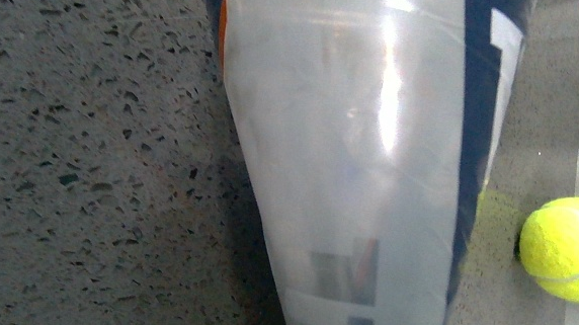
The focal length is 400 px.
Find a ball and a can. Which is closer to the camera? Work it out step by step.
Ball: pixel (562, 253), depth ≈ 23.8 cm
Can: pixel (416, 68), depth ≈ 5.9 cm
Depths: 5.9 < 23.8
Answer: can
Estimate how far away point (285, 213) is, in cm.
6.3
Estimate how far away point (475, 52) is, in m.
0.061
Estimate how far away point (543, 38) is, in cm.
28.5
